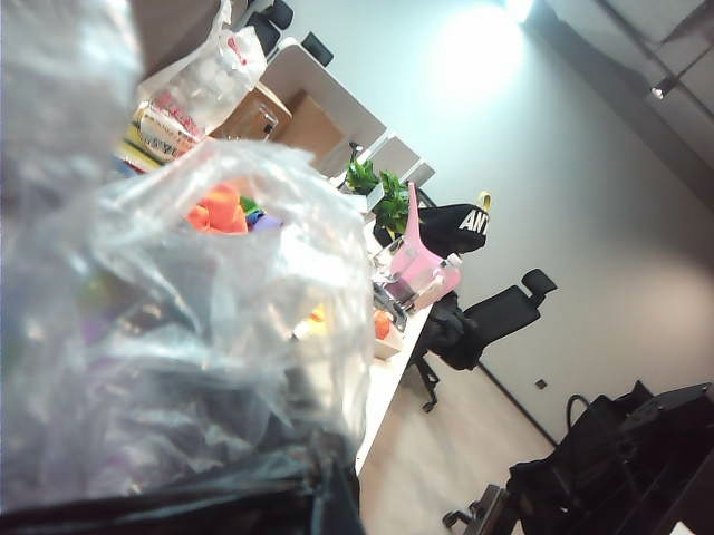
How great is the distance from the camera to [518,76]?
13.779 ft

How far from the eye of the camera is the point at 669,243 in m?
4.144

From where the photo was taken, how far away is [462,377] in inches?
162.84

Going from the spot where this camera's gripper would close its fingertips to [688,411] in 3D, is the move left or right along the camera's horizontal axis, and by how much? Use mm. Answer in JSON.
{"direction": "right", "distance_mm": 272}

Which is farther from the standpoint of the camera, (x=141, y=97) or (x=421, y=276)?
(x=421, y=276)

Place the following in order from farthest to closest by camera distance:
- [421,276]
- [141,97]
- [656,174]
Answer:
1. [656,174]
2. [421,276]
3. [141,97]

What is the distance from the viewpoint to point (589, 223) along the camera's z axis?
4.207 m

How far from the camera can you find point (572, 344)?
433.0 centimetres

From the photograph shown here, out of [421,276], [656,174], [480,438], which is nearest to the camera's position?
[421,276]

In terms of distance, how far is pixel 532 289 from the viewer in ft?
10.365

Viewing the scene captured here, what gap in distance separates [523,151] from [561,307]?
135.5 centimetres

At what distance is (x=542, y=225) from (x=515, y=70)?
1.300m

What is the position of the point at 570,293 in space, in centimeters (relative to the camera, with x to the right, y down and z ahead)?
(172.2, 20.8, 428.3)

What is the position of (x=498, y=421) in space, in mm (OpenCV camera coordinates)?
(1027, 1195, 3962)

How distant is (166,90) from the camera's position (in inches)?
30.98

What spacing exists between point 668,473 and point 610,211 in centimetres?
423.7

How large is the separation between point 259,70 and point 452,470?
8.115 feet

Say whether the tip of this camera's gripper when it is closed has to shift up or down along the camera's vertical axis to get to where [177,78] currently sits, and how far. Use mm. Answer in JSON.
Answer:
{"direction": "up", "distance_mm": 333}

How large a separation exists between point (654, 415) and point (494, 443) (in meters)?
3.375

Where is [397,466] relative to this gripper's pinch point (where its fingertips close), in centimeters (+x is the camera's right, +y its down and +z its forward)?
(15.7, 89.4, 229.7)

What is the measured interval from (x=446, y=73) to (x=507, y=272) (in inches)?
69.64

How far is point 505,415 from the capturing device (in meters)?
4.240

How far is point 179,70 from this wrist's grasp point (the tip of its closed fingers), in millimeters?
812

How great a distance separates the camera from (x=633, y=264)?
4.194m

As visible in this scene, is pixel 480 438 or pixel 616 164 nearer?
pixel 480 438

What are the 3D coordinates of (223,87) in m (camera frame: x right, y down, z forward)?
(-0.235, -0.300, 0.838)
